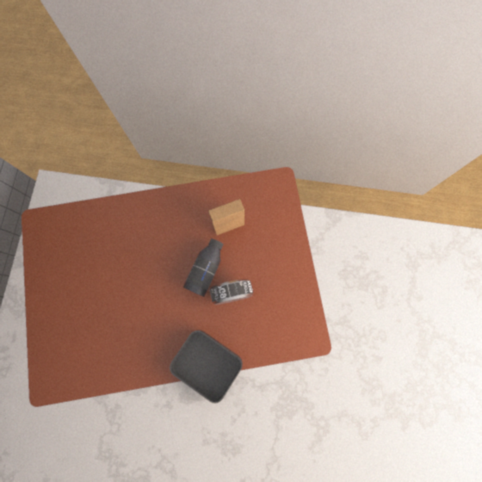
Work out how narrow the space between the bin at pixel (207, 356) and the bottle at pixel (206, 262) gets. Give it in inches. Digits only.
3
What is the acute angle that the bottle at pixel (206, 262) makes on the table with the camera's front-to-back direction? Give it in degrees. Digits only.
26
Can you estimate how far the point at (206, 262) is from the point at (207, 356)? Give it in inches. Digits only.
8
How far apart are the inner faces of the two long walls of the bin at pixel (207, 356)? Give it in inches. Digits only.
4
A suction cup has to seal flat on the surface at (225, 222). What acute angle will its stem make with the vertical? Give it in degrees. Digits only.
90
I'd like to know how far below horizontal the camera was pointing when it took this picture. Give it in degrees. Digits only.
78
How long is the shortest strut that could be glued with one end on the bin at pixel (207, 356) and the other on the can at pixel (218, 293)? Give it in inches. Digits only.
2
